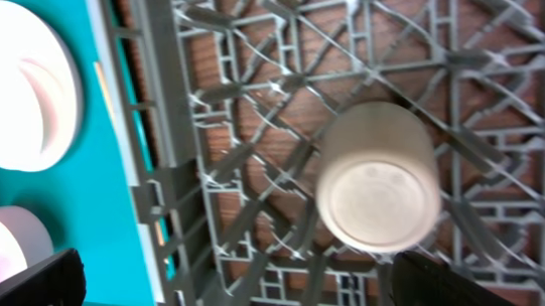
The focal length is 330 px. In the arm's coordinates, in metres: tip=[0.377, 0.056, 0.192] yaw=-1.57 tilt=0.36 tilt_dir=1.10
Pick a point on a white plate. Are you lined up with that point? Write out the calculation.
White plate: at (15, 41)
Where the gripper would land: (309, 139)
Error right in the image ≈ -0.296 m
Error up in the image ≈ 0.075 m
Image right, in the arm's axes = (cos(yaw), sin(yaw)) = (cos(-1.57), sin(-1.57)) = (0.001, -1.000)
Image up, in the arm's axes = (-sin(yaw), cos(yaw)) = (1.000, 0.001)
Move = error right × image right + error up × image up = -0.296 × (0.001, -1.000) + 0.075 × (1.000, 0.001) = (0.075, 0.296) m
Target = tip + move = (0.377, 0.056) + (0.075, 0.296) = (0.452, 0.352) m
Length of the move = √(0.075² + 0.296²) = 0.305 m
Lined up (within 0.02 m)? 0.305 ≥ 0.02, so no
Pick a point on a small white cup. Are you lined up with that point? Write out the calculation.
Small white cup: at (378, 187)
Where the gripper would land: (309, 139)
Error right in the image ≈ 0.043 m
Error up in the image ≈ -0.001 m
Image right, in the arm's axes = (cos(yaw), sin(yaw)) = (cos(-1.57), sin(-1.57)) = (0.001, -1.000)
Image up, in the arm's axes = (-sin(yaw), cos(yaw)) = (1.000, 0.001)
Move = error right × image right + error up × image up = 0.043 × (0.001, -1.000) + (-0.001) × (1.000, 0.001) = (-0.001, -0.043) m
Target = tip + move = (0.377, 0.056) + (-0.001, -0.043) = (0.376, 0.013) m
Length of the move = √((-0.001)² + (-0.043)²) = 0.043 m
Lined up (within 0.02 m)? 0.043 ≥ 0.02, so no
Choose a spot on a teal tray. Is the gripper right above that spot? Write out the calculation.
Teal tray: at (76, 194)
Where the gripper would land: (309, 139)
Error right in the image ≈ -0.274 m
Error up in the image ≈ -0.100 m
Image right, in the arm's axes = (cos(yaw), sin(yaw)) = (cos(-1.57), sin(-1.57)) = (0.001, -1.000)
Image up, in the arm's axes = (-sin(yaw), cos(yaw)) = (1.000, 0.001)
Move = error right × image right + error up × image up = -0.274 × (0.001, -1.000) + (-0.100) × (1.000, 0.001) = (-0.100, 0.274) m
Target = tip + move = (0.377, 0.056) + (-0.100, 0.274) = (0.277, 0.330) m
Length of the move = √((-0.100)² + 0.274²) = 0.292 m
Lined up (within 0.02 m)? 0.292 ≥ 0.02, so no
